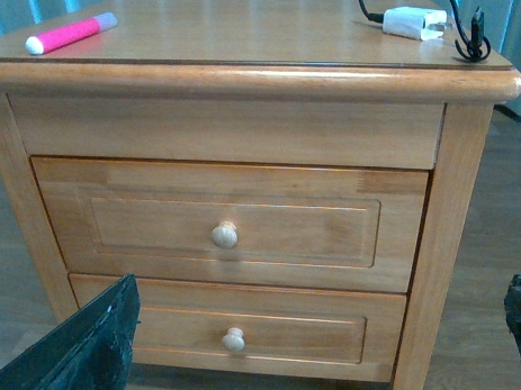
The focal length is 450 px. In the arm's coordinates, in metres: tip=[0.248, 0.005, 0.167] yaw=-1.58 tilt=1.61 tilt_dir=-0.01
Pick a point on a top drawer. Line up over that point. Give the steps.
Top drawer: at (233, 226)
Spot straight below the gripper: below the image
Gap right in the image ~ -0.058 m
Gap up in the image ~ 0.285 m
Image right, in the arm's axes = (cos(yaw), sin(yaw)) = (cos(-1.58), sin(-1.58)) = (-0.009, -1.000)
Image up, in the arm's axes = (-sin(yaw), cos(yaw)) = (1.000, -0.009)
Move = gap right * image right + gap up * image up = -0.058 * (-0.009, -1.000) + 0.285 * (1.000, -0.009) = (0.286, 0.055) m
Goal = tip + move = (0.248, 0.005) + (0.286, 0.055) = (0.534, 0.060) m
Length of the move = sqrt(0.286**2 + 0.055**2) = 0.291 m
Lined up already (within 0.02 m)? 0.291 >= 0.02, so no
